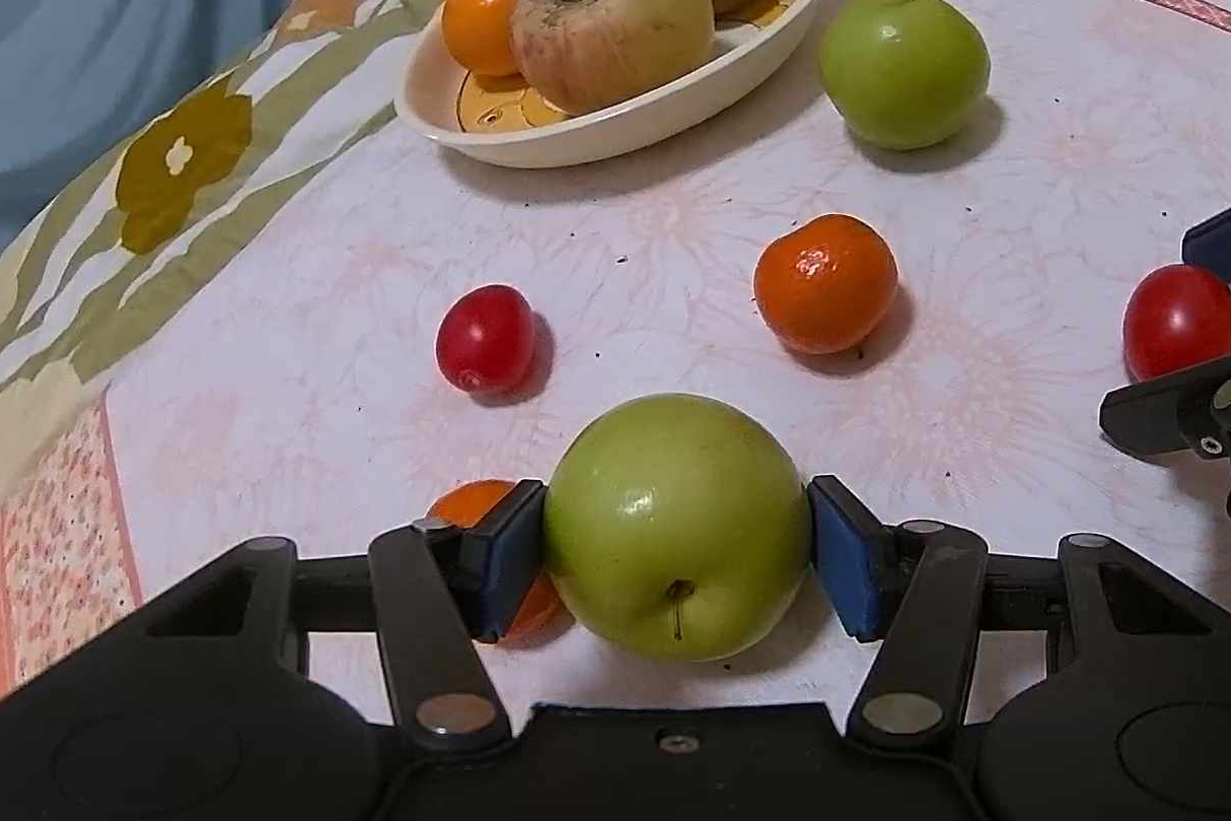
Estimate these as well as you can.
**Question:** the green apple at (676,528) how wide
(in inches)
**Answer:** 1.9 in

**Question:** Compare the depth of the tomato at (1180,322) and the cream bowl at (794,24); which is closer to the camera?
**Answer:** the tomato

**Question:** please estimate depth for the green apple at (676,528)
(in inches)
**Answer:** 4.8 in

